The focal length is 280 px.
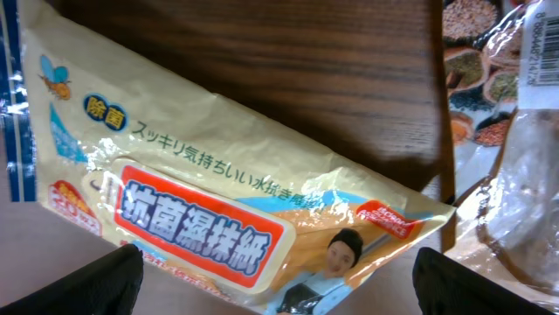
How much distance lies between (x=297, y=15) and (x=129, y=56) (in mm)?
75

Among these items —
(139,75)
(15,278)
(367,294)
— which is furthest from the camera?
(15,278)

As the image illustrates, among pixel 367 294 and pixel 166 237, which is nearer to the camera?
pixel 166 237

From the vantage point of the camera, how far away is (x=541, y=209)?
135 millimetres

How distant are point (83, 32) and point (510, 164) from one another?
199 mm

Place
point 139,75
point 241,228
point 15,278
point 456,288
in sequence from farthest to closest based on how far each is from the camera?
point 15,278, point 241,228, point 139,75, point 456,288

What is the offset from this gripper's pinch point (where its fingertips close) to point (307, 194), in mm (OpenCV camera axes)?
(14, -17, 37)

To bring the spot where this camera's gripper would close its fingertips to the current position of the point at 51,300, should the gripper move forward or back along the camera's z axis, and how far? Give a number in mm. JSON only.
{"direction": "back", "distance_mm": 35}

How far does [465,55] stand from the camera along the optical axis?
4.42 inches

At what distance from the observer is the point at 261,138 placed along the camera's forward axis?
12.6 cm

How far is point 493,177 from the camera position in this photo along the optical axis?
0.130 meters

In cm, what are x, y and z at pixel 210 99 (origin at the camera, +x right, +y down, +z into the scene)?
(-2.9, -2.5, 12.4)

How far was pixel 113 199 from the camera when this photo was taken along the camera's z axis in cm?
14.4

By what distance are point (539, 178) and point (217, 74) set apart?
15.7cm

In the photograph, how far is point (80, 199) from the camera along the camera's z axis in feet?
0.493

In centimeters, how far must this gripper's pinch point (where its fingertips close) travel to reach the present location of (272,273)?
6.3

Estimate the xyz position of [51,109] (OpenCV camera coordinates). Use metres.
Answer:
(-0.106, -0.022, 0.132)

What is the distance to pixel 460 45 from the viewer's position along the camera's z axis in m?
0.112

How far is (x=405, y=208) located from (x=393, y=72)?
63 mm

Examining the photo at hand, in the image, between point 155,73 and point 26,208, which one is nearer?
point 155,73

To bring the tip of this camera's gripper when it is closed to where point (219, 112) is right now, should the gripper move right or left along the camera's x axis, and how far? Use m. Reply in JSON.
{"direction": "left", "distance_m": 0.025}

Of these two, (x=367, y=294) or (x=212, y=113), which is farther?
(x=367, y=294)

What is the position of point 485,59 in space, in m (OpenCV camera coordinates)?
(0.083, -0.039, 0.112)

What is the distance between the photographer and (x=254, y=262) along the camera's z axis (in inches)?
5.86

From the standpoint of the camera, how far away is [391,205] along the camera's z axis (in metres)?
0.133

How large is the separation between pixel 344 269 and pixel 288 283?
1.23 inches

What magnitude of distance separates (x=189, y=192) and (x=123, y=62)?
0.065m
